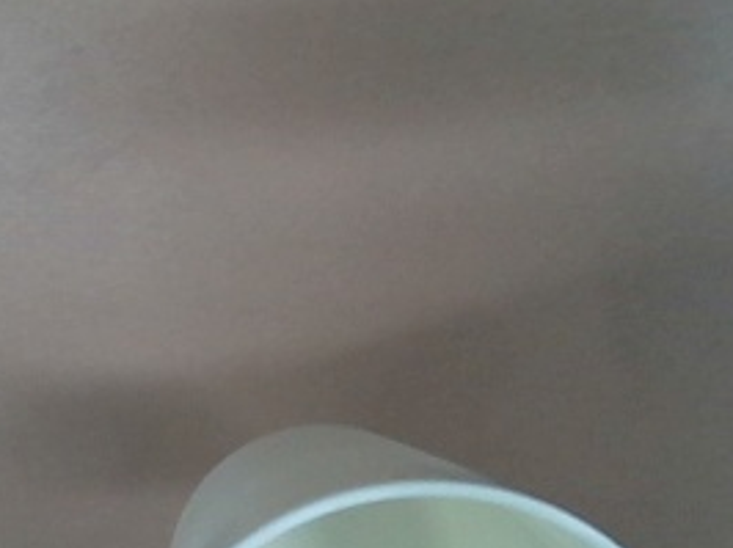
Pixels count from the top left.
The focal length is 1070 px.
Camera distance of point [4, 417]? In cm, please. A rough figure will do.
27 cm.

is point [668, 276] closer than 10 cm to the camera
No.

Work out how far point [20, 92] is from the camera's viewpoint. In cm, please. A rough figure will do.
The camera is 25 cm from point [20, 92].

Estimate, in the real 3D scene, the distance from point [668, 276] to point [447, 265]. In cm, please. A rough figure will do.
Looks like 6 cm.

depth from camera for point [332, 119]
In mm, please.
Close to 266 mm.

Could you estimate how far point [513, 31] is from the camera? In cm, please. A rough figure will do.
It's about 27 cm away.

